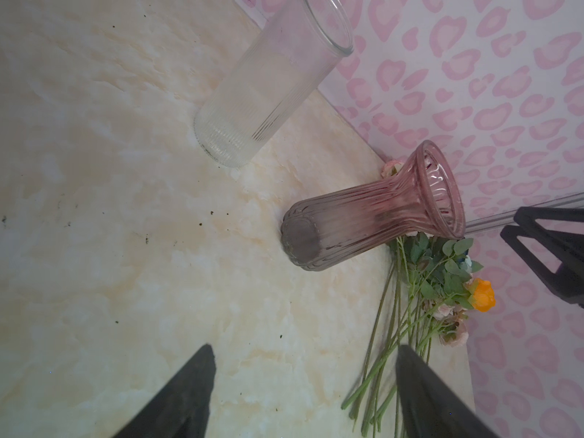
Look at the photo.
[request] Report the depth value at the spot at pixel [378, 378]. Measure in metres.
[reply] 0.411 metres
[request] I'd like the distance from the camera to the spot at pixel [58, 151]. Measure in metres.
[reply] 0.229 metres
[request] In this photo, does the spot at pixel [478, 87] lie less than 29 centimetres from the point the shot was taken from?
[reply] no
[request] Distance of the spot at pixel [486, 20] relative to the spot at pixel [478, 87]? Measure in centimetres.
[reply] 12.1 centimetres
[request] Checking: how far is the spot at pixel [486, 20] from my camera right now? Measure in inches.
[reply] 16.3 inches
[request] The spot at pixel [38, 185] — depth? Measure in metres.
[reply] 0.214 metres
